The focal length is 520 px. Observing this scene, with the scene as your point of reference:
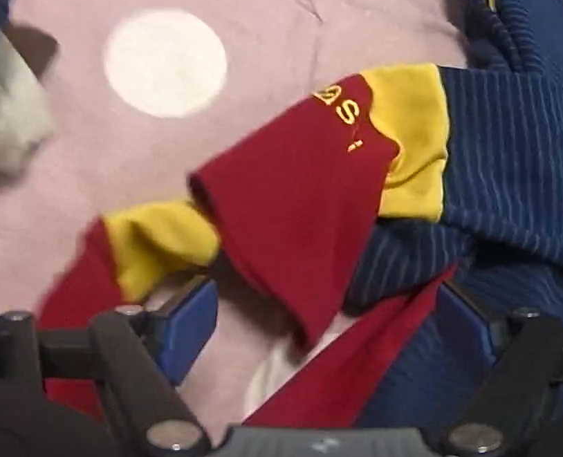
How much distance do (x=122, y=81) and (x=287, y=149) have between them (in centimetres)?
10.9

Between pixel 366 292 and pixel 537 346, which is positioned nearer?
pixel 537 346

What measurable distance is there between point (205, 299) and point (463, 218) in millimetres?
149

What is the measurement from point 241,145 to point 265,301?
7.4 cm

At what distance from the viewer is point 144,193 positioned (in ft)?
0.822

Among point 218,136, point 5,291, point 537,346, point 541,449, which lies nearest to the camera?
point 541,449

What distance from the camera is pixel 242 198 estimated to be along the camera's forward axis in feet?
0.715

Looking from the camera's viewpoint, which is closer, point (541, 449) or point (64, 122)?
point (541, 449)

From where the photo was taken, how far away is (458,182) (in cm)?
24.7

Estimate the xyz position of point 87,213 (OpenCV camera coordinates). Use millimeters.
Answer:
(-96, -5, 240)

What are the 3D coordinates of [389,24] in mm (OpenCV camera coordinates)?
(72, -137, 322)

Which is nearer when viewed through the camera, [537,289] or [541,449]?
[541,449]

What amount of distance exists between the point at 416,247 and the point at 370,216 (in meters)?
0.028

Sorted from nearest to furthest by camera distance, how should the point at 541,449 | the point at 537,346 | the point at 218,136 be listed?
the point at 541,449
the point at 537,346
the point at 218,136

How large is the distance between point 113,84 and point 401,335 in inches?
7.85

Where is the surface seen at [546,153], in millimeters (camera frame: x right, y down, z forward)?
(147, -39, 255)

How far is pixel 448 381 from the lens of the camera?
22.5 cm

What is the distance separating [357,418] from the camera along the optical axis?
0.216 metres

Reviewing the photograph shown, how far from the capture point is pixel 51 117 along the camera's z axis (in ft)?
0.801

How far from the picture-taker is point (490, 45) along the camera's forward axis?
0.294 metres

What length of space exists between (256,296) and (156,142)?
96 millimetres

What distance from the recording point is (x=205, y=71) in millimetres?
281

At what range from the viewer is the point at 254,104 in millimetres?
281
